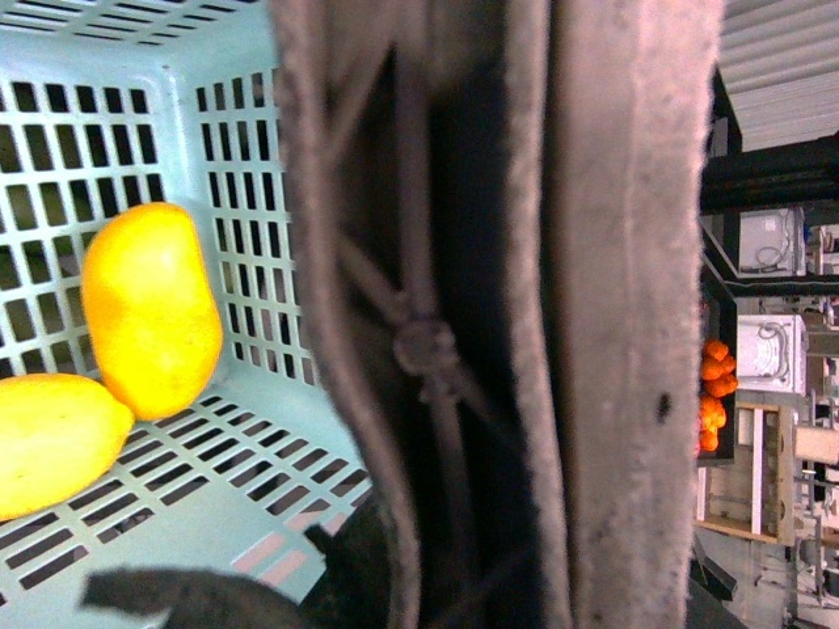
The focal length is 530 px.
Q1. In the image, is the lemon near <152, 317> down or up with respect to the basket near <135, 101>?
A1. down

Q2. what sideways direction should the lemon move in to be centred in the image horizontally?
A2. right

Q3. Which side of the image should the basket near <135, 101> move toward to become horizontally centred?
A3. right

